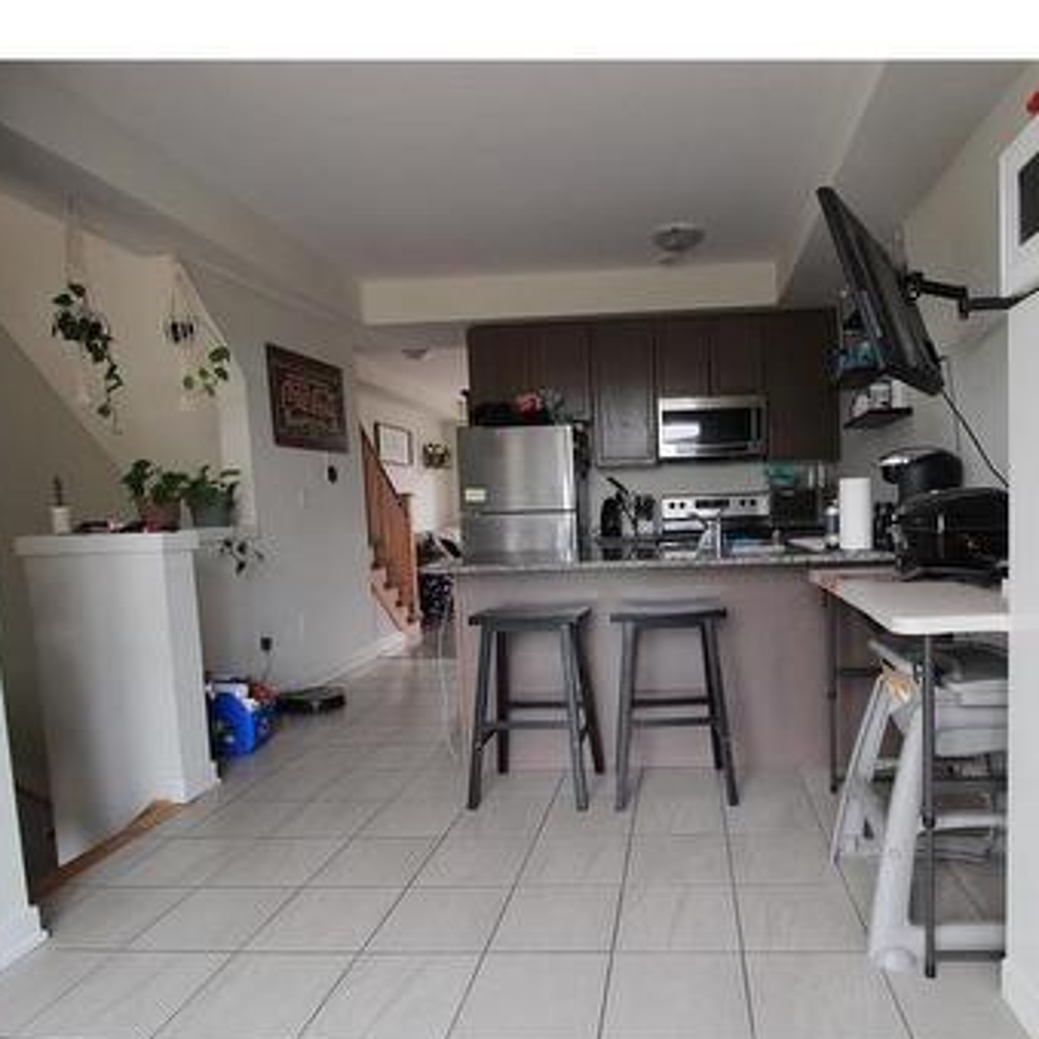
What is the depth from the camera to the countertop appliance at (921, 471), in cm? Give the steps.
Edges: (883, 480), (961, 459)
Real size across the line of sight ≈ 30.7 cm
Apparent size = sqrt((961 - 883)^2 + (480 - 459)^2) = 81 px
Focal length ≈ 730 px
Depth = focal length * real size / apparent size = 730 * 30.7 / 81 = 276.7 cm
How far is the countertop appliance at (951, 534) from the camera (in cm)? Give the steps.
Edges: (894, 534), (1008, 534)
Real size across the line of sight ≈ 30.5 cm
Apparent size = 1008 - 894 = 114 px
Depth = focal length * real size / apparent size = 730 * 30.5 / 114 = 195.3 cm
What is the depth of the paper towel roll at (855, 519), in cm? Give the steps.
Edges: (855, 476), (855, 551)
Real size across the line of sight ≈ 29.3 cm
Apparent size = 551 - 476 = 75 px
Depth = focal length * real size / apparent size = 730 * 29.3 / 75 = 285.2 cm
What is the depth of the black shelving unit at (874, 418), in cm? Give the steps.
Edges: (844, 424), (913, 412)
Real size across the line of sight ≈ 35.8 cm
Apparent size = sqrt((913 - 844)^2 + (424 - 412)^2) = 70 px
Depth = focal length * real size / apparent size = 730 * 35.8 / 70 = 373.3 cm
